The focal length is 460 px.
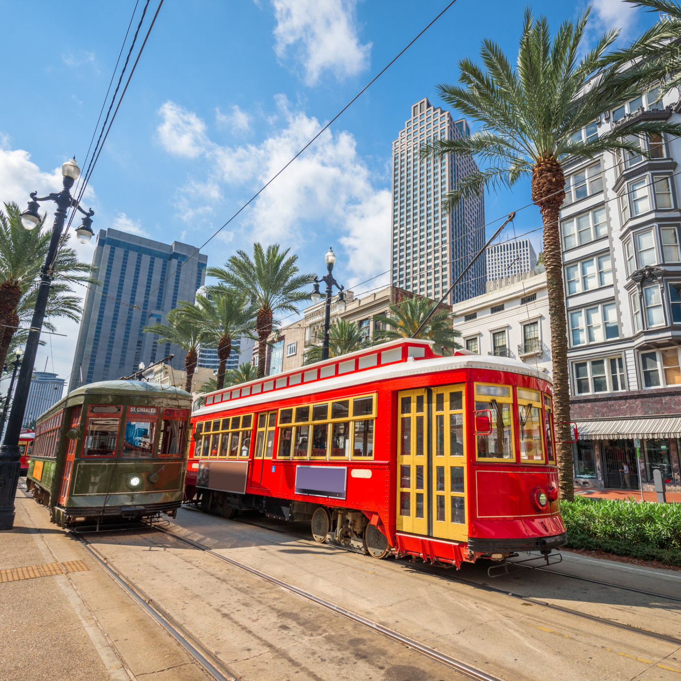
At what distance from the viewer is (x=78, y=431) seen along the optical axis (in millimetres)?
10336

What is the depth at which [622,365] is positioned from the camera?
26.0 metres

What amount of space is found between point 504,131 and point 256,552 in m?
13.7

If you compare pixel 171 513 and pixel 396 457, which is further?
pixel 171 513

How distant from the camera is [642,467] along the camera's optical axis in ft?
79.0

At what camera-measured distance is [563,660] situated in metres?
4.31

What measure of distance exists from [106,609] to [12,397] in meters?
46.5

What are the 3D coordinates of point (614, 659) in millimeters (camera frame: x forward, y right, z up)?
(4344, 2607, -3034)

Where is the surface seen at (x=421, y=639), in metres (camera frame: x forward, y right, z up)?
(4.75, 0.84, -3.11)

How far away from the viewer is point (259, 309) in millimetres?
27047

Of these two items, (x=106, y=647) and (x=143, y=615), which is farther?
(x=143, y=615)

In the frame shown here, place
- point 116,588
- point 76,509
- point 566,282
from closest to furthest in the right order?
point 116,588 → point 76,509 → point 566,282

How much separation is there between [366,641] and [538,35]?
51.5ft

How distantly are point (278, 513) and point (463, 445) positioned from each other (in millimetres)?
5997

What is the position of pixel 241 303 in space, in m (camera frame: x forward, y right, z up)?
(28.86, -6.26, 2.31)

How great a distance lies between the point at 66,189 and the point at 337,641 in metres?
12.2

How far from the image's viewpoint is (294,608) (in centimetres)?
567

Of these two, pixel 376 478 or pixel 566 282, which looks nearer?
pixel 376 478

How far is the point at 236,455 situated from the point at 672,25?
51.8 feet

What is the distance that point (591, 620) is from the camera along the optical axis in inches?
212

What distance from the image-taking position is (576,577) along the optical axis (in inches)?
294

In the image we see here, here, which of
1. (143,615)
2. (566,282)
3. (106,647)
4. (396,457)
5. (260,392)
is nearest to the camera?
(106,647)

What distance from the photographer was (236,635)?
4809 mm
